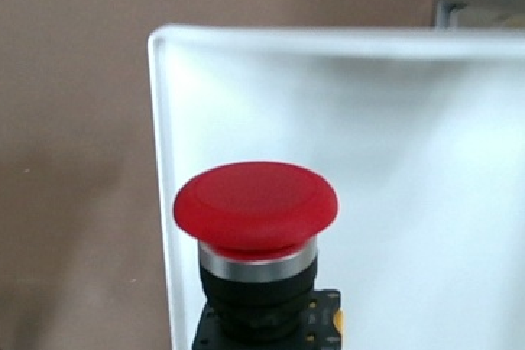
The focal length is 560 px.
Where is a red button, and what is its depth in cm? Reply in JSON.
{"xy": [256, 210], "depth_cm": 13.6}
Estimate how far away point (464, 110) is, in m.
0.236
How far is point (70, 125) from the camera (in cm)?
37.2
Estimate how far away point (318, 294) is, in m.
0.165
